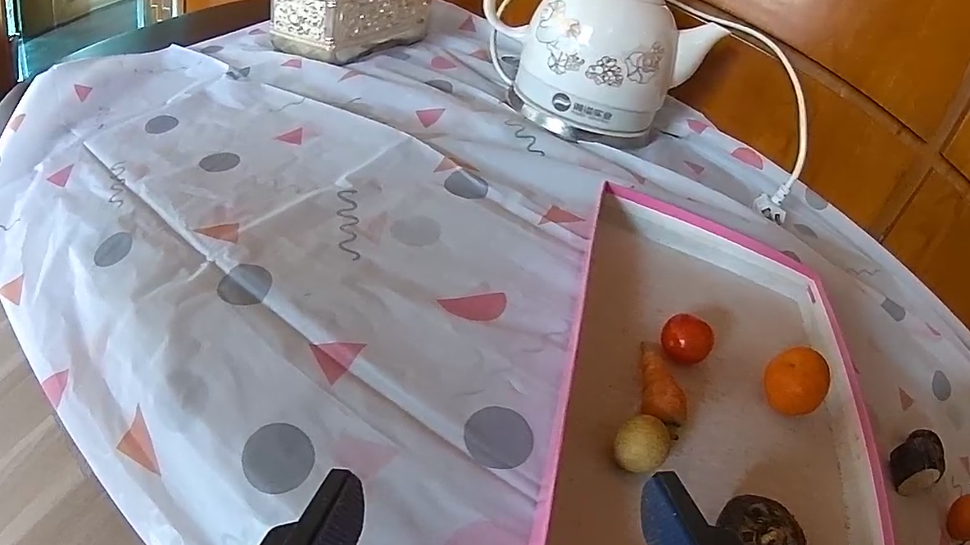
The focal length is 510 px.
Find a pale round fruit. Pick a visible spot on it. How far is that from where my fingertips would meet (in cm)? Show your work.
Where the fingertips would meet: pixel (499, 474), depth ≈ 13.1 cm
Pale round fruit: pixel (642, 443), depth ≈ 20.0 cm
Ahead = object depth - fingertip depth = 20.0 - 13.1 = 6.9 cm
Right of the fingertips ≈ 5.9 cm
Down from the fingertips ≈ 0.6 cm
Distance = √(ahead² + right² + down²) = √(6.9² + 5.9² + 0.6²) = 9.1 cm
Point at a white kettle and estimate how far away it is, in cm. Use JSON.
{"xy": [600, 52], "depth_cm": 37.3}
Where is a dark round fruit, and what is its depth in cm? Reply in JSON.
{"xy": [763, 527], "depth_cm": 17.9}
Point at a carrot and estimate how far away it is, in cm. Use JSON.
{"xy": [661, 392], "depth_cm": 22.6}
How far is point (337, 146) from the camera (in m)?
0.339
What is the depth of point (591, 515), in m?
0.195
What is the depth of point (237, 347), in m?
0.209
